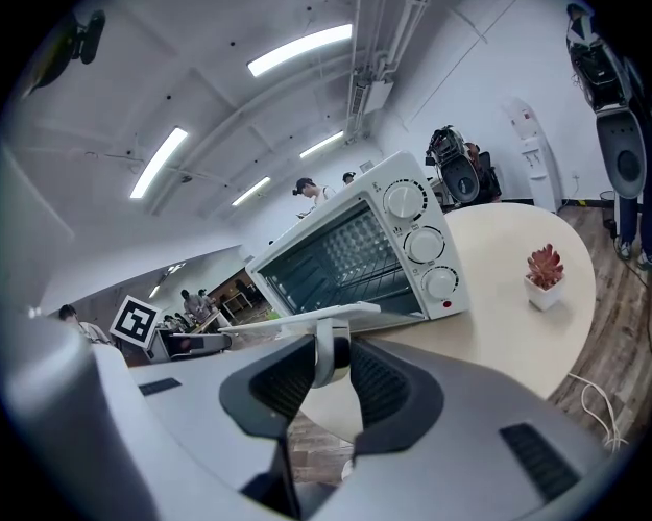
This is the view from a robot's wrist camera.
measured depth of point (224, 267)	482 cm
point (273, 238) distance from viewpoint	503 cm
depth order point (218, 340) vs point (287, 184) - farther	Point (287, 184)
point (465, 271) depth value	29 cm
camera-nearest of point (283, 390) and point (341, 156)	Point (283, 390)
